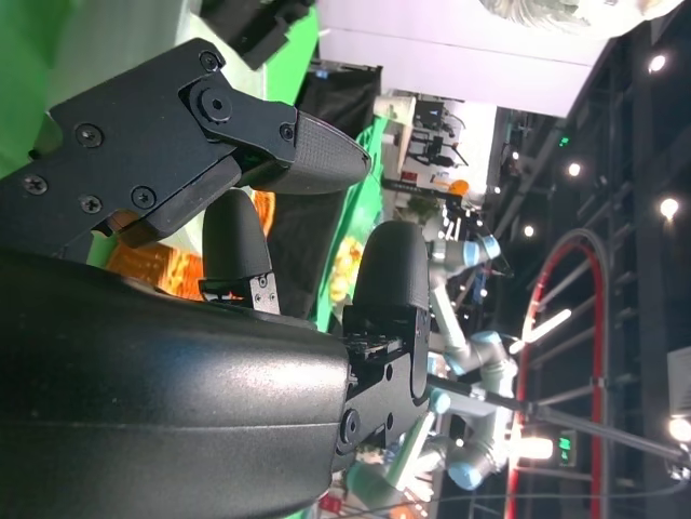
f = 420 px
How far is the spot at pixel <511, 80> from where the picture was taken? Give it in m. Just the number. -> 2.30
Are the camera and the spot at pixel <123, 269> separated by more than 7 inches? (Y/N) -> Y
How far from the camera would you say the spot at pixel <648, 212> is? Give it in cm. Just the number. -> 328
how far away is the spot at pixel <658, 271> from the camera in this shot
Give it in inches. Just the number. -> 120
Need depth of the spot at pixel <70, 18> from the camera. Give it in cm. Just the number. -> 32
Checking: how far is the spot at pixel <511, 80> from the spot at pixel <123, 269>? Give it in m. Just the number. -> 2.42
